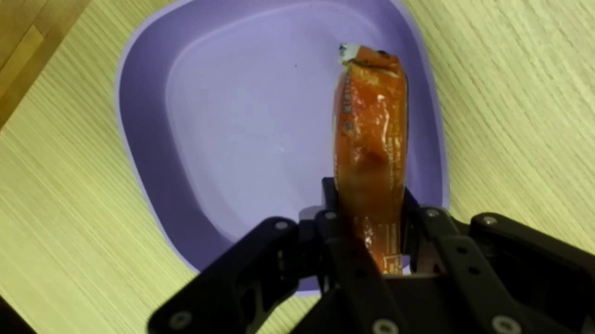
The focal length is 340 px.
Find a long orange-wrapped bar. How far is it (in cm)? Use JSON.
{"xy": [370, 94], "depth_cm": 13.3}
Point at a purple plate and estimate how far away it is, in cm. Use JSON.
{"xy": [230, 68], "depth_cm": 21.0}
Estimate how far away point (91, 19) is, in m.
0.226
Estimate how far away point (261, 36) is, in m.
0.199
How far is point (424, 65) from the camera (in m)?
0.155
